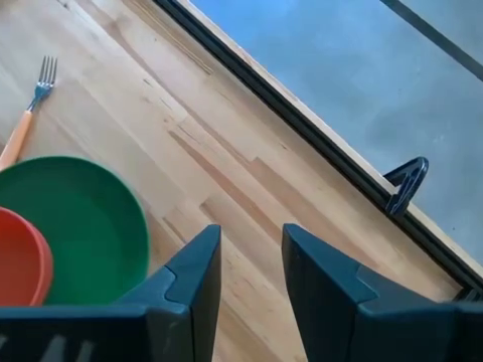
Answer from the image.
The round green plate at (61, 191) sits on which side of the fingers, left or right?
Left
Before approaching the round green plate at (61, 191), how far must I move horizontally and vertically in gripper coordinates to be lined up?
240 mm to the left, 117 mm down
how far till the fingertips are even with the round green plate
326 mm
